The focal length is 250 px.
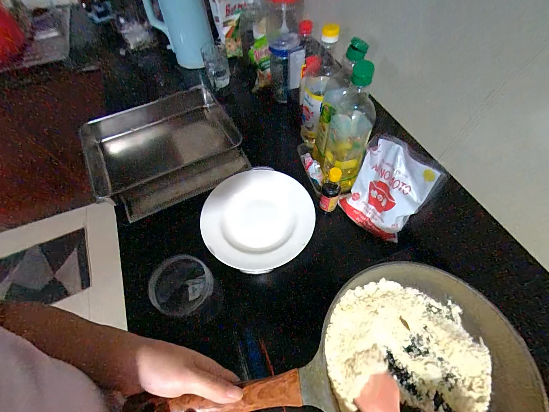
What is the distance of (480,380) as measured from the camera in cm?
32.2

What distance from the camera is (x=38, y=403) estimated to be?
0.180 meters

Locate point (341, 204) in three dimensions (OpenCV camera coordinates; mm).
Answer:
(160, -3, 595)

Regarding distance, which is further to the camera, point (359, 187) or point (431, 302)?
point (359, 187)

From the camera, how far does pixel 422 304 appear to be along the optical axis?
371 millimetres

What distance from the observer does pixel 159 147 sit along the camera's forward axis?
76.9 cm

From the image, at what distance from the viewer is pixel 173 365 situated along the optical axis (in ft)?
0.818

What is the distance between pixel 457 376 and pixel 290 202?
1.173 ft

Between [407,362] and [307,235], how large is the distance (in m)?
0.230

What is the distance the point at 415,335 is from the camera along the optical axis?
35.1 centimetres

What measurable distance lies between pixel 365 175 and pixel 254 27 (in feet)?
1.966

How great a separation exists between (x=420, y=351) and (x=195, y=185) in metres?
0.552

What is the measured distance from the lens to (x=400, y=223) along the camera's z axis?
519 millimetres

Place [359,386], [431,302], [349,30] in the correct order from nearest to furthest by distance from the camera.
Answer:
[359,386] < [431,302] < [349,30]

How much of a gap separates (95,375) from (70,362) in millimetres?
26

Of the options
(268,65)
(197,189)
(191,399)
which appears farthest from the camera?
(268,65)

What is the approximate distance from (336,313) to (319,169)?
0.359 m

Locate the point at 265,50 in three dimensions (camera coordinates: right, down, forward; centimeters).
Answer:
(-2.7, -45.5, 73.9)

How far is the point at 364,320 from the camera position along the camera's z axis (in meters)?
0.346

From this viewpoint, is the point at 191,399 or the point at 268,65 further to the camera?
the point at 268,65

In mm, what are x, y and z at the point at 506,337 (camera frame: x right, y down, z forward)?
(290, 165, 315)

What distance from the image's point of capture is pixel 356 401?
29.8 cm
